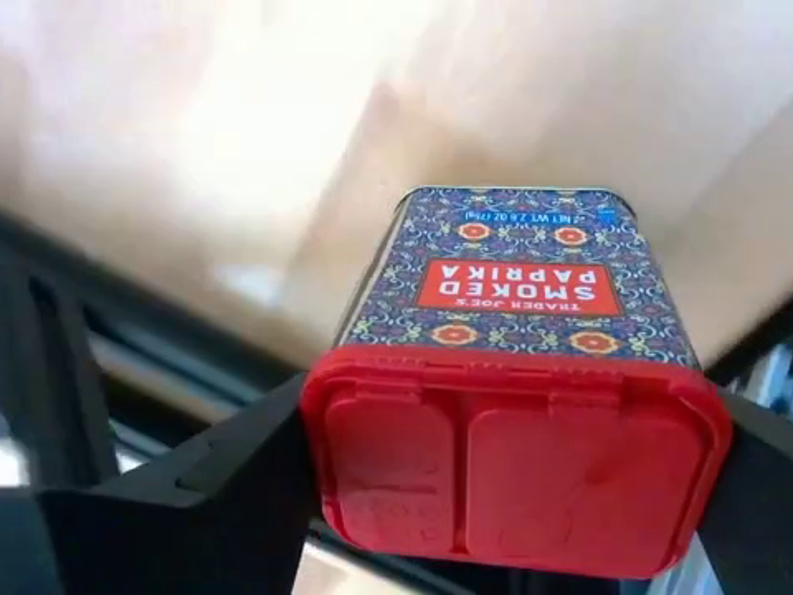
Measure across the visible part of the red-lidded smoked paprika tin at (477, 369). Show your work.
Actual span ≈ 5.9 cm
Opposite edges: (326, 353), (717, 396)
Apparent span = √((717 - 326)² + (396 - 353)²) = 393 px
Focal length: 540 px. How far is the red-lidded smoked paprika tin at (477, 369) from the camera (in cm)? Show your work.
Depth = focal length · actual span / apparent span = 540 · 5.9 / 393 = 8.1 cm
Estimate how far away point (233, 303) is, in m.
0.201
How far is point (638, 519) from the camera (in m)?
0.090
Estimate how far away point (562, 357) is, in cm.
8.3
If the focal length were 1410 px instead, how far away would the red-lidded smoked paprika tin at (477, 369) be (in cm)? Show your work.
Depth = focal length · actual span / apparent span = 1410 · 5.9 / 393 = 21.2 cm
